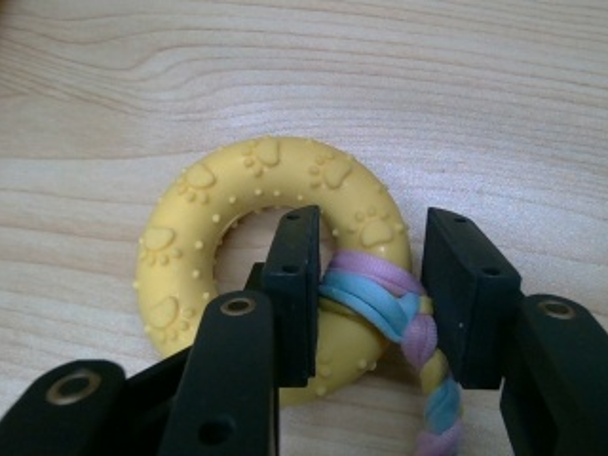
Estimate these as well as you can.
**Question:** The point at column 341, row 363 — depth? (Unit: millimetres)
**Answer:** 87 millimeters

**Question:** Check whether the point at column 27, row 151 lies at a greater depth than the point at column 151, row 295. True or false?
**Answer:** true

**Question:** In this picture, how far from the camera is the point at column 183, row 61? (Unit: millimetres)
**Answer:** 140 millimeters

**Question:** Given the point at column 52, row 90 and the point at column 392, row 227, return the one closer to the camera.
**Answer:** the point at column 392, row 227

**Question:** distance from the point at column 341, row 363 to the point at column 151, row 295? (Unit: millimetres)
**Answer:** 44 millimeters

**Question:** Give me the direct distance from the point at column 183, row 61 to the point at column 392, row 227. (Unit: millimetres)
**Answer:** 94 millimeters

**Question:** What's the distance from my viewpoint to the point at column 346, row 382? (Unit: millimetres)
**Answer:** 101 millimeters

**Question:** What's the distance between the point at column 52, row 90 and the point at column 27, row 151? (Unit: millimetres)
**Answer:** 22 millimeters

